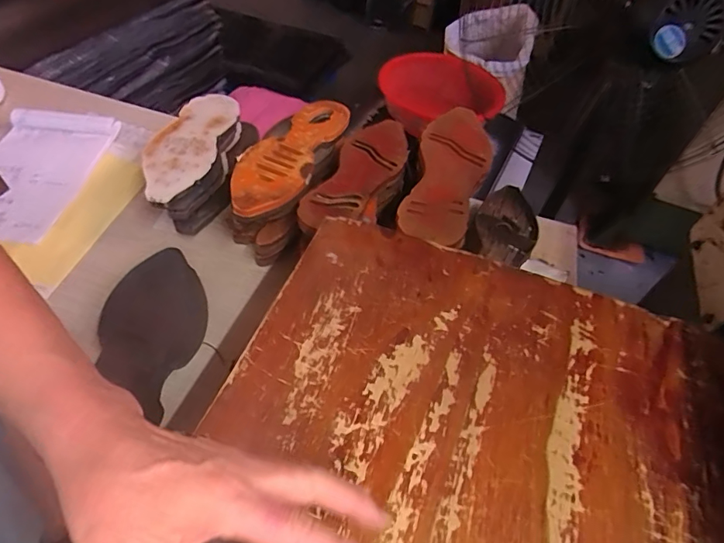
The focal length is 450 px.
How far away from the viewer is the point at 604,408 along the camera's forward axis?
386 mm

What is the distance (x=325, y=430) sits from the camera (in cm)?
36.0

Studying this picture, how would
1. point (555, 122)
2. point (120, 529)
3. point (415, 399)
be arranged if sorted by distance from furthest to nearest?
point (555, 122) → point (415, 399) → point (120, 529)

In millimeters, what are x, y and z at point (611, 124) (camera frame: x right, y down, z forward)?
(758, -446, 1380)

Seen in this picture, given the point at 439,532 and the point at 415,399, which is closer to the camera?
the point at 439,532

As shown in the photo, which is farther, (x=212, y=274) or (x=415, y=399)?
(x=212, y=274)

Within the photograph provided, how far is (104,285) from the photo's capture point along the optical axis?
0.680 meters

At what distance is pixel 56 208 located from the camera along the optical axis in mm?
750

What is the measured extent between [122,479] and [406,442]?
207 mm

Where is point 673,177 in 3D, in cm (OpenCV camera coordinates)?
(111.1, -33.6, 162.5)

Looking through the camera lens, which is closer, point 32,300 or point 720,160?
point 32,300

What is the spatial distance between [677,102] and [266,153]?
118.2 centimetres

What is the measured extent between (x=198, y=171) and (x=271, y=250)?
16.2 centimetres

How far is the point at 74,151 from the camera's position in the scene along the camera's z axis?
81.7cm

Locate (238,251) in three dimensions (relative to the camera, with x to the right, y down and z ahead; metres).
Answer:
(-0.199, -0.032, 0.731)

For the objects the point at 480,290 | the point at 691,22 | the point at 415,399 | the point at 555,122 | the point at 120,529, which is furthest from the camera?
the point at 555,122

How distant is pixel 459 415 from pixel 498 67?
1.509m

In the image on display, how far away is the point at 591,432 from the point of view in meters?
0.372

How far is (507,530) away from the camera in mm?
322

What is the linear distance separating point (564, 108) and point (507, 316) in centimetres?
104.8

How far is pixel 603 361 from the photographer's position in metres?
0.414

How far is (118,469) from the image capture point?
22.5cm

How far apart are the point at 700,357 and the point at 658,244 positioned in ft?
5.249
